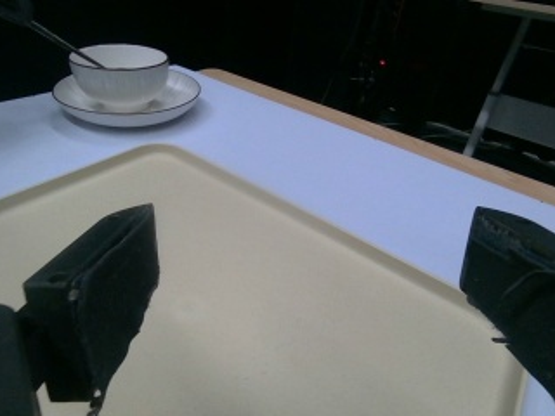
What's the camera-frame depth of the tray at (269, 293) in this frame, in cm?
26.7 centimeters
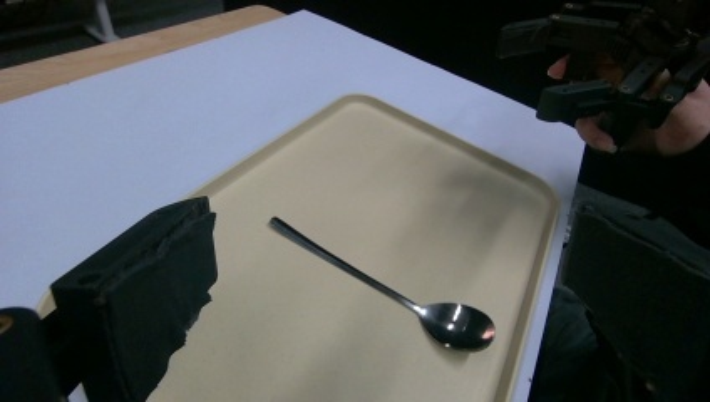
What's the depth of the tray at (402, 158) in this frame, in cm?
39.1 centimeters
